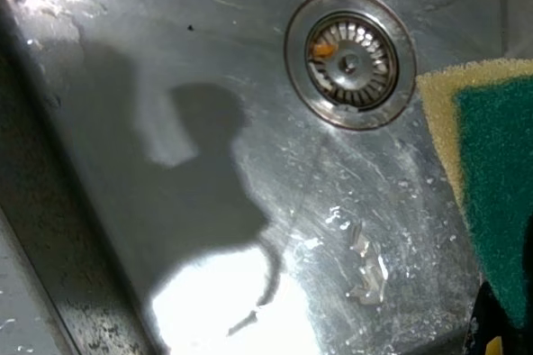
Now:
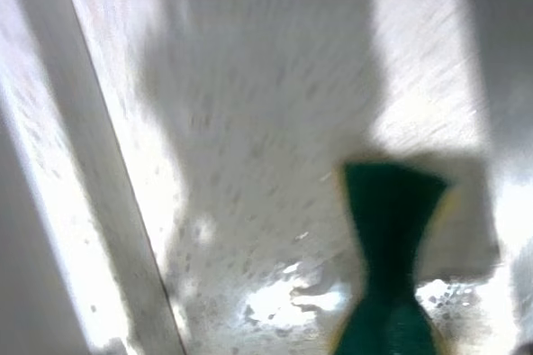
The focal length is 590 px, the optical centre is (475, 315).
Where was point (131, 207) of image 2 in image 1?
out of view
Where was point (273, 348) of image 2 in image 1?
out of view
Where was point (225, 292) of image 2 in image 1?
out of view
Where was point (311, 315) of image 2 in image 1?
out of view
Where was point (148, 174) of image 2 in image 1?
out of view
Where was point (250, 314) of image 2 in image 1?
out of view
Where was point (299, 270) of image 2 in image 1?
out of view
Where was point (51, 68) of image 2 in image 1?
out of view
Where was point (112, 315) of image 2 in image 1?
out of view
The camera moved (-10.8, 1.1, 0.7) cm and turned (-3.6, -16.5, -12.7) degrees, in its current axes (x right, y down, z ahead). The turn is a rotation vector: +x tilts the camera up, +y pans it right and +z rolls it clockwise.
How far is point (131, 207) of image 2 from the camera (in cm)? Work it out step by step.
In image 1: out of view, so can't triangulate
Estimated depth ≈ 25.5 cm
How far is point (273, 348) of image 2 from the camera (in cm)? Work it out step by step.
In image 1: out of view, so can't triangulate
Estimated depth ≈ 28.0 cm
